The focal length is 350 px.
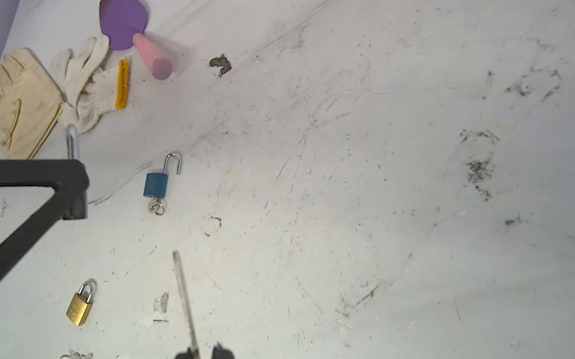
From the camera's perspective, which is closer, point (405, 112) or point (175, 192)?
point (405, 112)

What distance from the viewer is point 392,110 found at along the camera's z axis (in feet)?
1.020

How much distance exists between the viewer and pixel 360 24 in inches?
13.41

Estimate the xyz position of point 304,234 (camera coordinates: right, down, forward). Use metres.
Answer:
(0.011, 0.042, 0.304)

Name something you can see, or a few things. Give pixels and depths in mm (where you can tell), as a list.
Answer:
- key [185,300]
- purple spatula [123,22]: 444 mm
- blue padlock [156,184]: 353 mm

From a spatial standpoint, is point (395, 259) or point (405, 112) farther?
point (405, 112)

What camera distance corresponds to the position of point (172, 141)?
37.4 cm

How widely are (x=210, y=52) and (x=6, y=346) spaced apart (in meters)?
0.430

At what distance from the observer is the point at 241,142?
346 mm

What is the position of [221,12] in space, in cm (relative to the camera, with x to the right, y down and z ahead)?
(-8.0, -18.6, 40.1)

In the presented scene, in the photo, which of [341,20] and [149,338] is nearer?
[149,338]

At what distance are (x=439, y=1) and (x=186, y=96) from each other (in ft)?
0.818

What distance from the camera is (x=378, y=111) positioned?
0.314 metres

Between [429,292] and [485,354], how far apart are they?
0.135 feet

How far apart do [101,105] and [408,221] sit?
0.375 m

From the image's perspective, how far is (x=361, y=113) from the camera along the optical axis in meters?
0.318

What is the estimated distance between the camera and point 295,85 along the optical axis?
1.130 feet

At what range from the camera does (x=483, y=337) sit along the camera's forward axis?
257 millimetres
